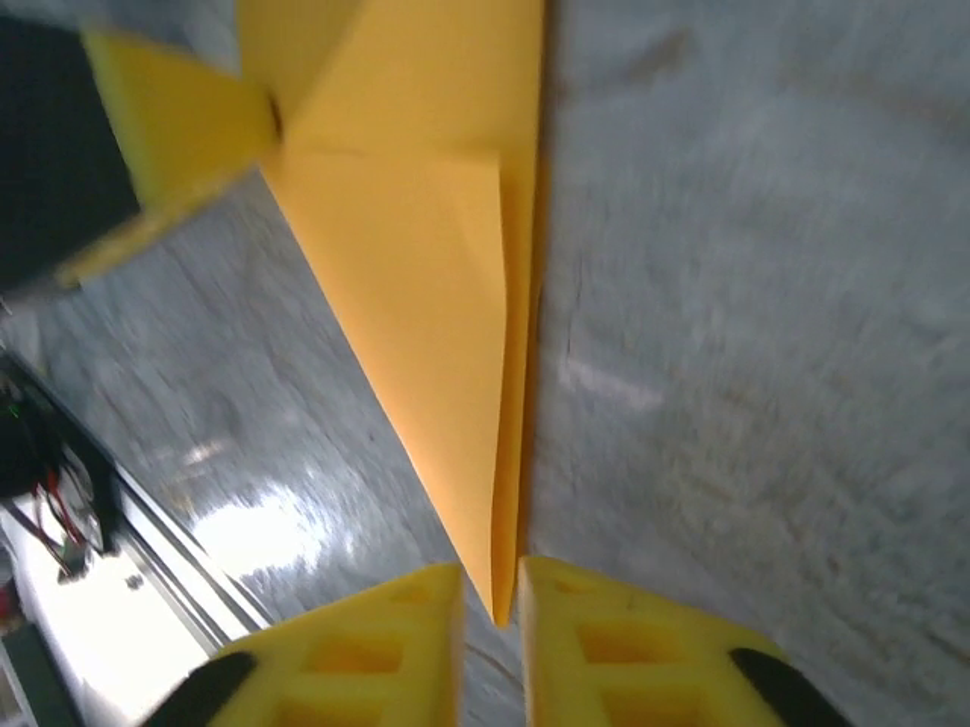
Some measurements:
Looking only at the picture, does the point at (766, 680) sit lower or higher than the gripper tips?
lower
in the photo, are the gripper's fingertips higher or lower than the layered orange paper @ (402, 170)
lower
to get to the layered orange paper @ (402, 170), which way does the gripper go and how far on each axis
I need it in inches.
left by 0.7, then up by 2.2, then forward by 2.3
